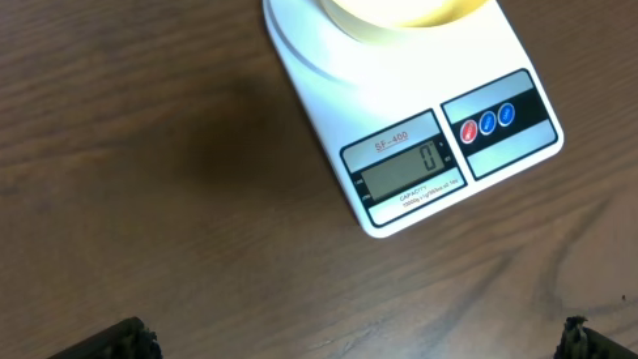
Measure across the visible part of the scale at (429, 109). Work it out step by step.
Physical size: about 15.0 cm
Edge pixels: (308, 110), (504, 17)
Apparent size = sqrt((504 - 308)^2 + (110 - 17)^2) = 217 px
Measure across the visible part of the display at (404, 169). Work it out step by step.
Physical size: about 5.0 cm
Edge pixels: (368, 186), (438, 154)
Apparent size = sqrt((438 - 368)^2 + (186 - 154)^2) = 77 px
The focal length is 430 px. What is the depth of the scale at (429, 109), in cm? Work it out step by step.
Depth = focal length * physical size / apparent size = 430 * 15.0 / 217 = 29.7 cm
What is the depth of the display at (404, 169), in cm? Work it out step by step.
Depth = focal length * physical size / apparent size = 430 * 5.0 / 77 = 27.9 cm
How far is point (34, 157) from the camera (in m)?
0.271
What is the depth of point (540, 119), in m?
0.285
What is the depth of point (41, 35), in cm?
28.5
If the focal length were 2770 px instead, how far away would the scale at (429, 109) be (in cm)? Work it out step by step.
Depth = focal length * physical size / apparent size = 2770 * 15.0 / 217 = 191.5 cm
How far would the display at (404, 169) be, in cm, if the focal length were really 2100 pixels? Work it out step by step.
Depth = focal length * physical size / apparent size = 2100 * 5.0 / 77 = 136.4 cm
